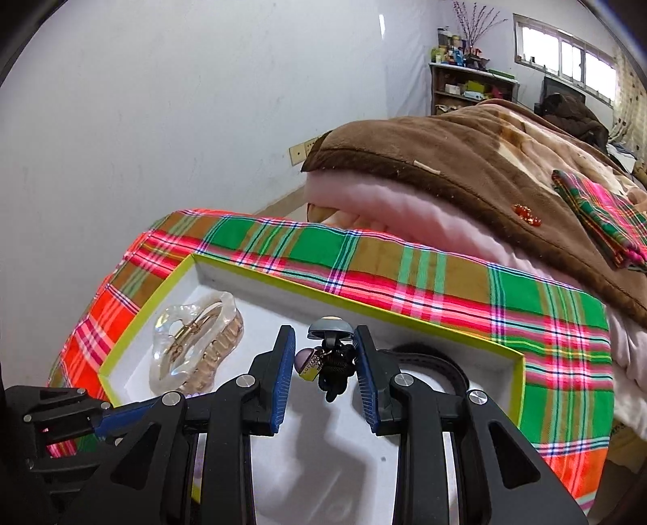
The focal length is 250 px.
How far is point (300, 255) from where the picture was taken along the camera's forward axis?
0.23m

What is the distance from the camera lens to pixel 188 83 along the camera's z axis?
0.56 meters

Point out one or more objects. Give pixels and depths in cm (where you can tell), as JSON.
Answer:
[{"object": "dark band", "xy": [441, 360]}, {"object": "small black trinket", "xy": [336, 368], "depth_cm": 11.0}, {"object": "brown blanket", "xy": [465, 161], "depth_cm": 31.9}]

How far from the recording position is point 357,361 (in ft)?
0.34

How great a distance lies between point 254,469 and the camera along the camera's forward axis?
114 mm

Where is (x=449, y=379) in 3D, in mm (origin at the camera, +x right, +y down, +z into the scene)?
(80, 68, 130)

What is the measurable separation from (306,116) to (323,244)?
3.311 ft

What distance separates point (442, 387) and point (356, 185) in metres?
0.29

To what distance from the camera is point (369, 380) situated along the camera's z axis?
81 millimetres

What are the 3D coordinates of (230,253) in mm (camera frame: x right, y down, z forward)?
(-99, -19, 257)

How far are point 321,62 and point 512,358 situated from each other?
1261 millimetres

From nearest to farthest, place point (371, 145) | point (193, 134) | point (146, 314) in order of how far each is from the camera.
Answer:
point (146, 314) < point (371, 145) < point (193, 134)

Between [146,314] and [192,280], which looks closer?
[146,314]

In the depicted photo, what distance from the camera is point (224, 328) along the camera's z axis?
0.506 ft

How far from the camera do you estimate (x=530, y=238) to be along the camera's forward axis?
0.24 meters

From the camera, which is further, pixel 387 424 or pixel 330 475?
pixel 330 475

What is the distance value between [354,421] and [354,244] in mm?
154

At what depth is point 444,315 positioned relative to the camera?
17.2 centimetres
